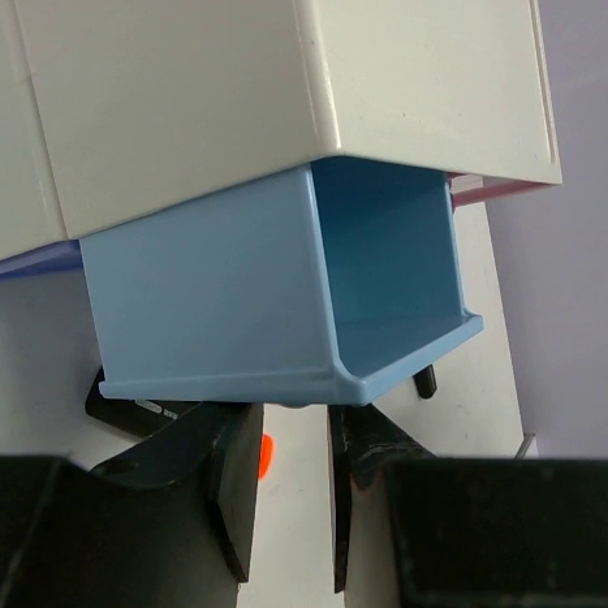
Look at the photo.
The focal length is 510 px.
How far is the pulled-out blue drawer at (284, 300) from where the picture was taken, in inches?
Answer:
Approximately 3.7 in
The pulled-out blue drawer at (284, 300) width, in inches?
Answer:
Approximately 1.7 in
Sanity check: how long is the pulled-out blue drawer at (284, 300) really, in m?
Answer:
Approximately 0.102 m
